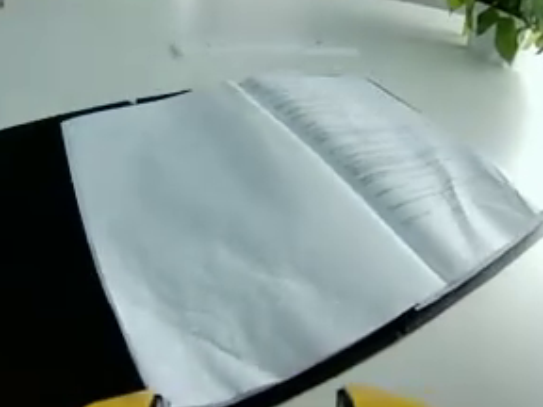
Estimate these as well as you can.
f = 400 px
The spot at (193, 89) is how far from the camera? Measure in m. Roughly is fine. Number only. 0.41
The spot at (344, 283) is how far from the camera? Measure in m. Roughly is fine. Number only. 0.23
The spot at (155, 340) is how far from the camera? Measure in m. Roughly is fine. Number only. 0.19
The spot at (129, 98) is how far from the camera? Measure in m. Roughly is fine. Number only. 0.38
The spot at (393, 381) is how far from the camera? Measure in m. Roughly is fine. Number only. 0.19
